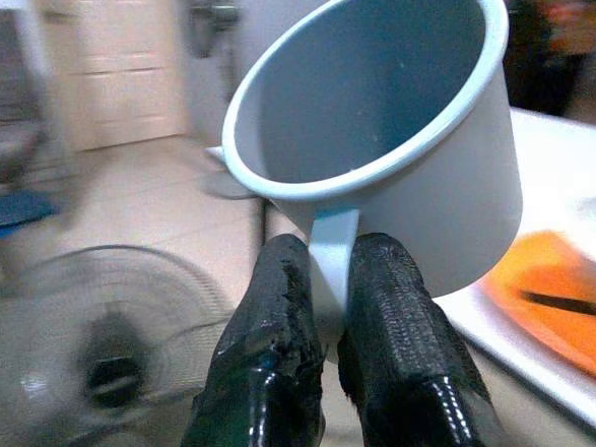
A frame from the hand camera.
point-to-point distance the spot at pixel (x=398, y=274)–the pale blue cup at (x=399, y=150) (centimetres): 2.7
deeper of the spot at pixel (x=398, y=274) and the spot at pixel (x=386, y=105): spot at pixel (x=386, y=105)
viewer distance to the pale blue cup at (x=399, y=150) (centimetres): 8.5
range the spot at pixel (x=441, y=130) to the spot at pixel (x=386, y=105) (centimetres): 7.1
the spot at pixel (x=272, y=274) depth value (centimetres): 7.7
the spot at pixel (x=373, y=247) z-depth (centimetres): 8.5
camera range to the spot at pixel (x=177, y=321) (centimetres): 74.4
camera depth of the spot at pixel (x=441, y=130) (centimetres): 8.3
